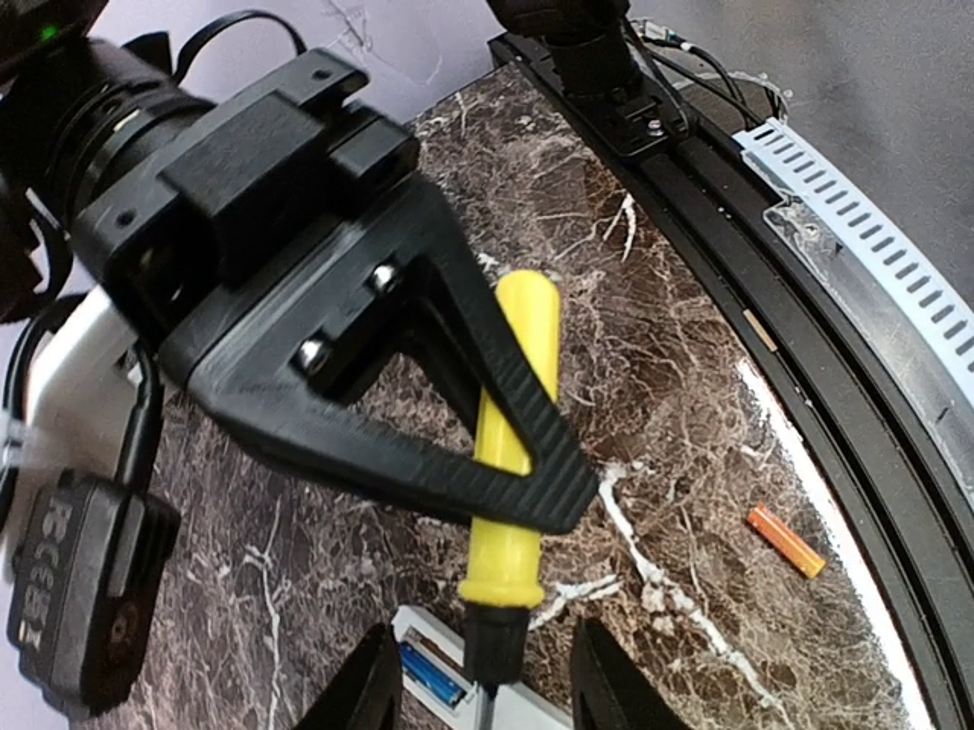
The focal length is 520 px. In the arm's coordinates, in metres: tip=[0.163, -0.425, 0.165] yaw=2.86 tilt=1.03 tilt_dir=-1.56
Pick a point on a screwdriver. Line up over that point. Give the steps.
Screwdriver: pixel (502, 592)
Spot straight below the gripper: (501, 643)
Offset right in the picture ≈ 0.002 m
Offset up in the picture ≈ 0.011 m
Picture right, in the arm's axes = (cos(yaw), sin(yaw)) = (cos(2.86), sin(2.86)) = (-0.961, 0.278)
Picture up, in the arm's axes = (-sin(yaw), cos(yaw)) = (-0.278, -0.961)
Move = offset right * picture right + offset up * picture up = 0.002 * (-0.961, 0.278) + 0.011 * (-0.278, -0.961) = (-0.005, -0.010) m
Target = tip + move = (0.163, -0.425) + (-0.005, -0.010) = (0.158, -0.435) m
Length of the move = sqrt((-0.005)^2 + (-0.010)^2) = 0.011 m
Lined up to begin with (within 0.02 m)? 0.011 < 0.02, so yes
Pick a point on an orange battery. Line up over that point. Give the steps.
Orange battery: pixel (763, 520)
Spot straight below the gripper: (501, 643)
Offset right in the picture ≈ 0.069 m
Offset up in the picture ≈ 0.043 m
Picture right, in the arm's axes = (cos(yaw), sin(yaw)) = (cos(2.86), sin(2.86)) = (-0.961, 0.278)
Picture up, in the arm's axes = (-sin(yaw), cos(yaw)) = (-0.278, -0.961)
Move = offset right * picture right + offset up * picture up = 0.069 * (-0.961, 0.278) + 0.043 * (-0.278, -0.961) = (-0.078, -0.022) m
Target = tip + move = (0.163, -0.425) + (-0.078, -0.022) = (0.085, -0.447) m
Length of the move = sqrt((-0.078)^2 + (-0.022)^2) = 0.081 m
Lined up to begin with (within 0.02 m)? 0.081 >= 0.02, so no
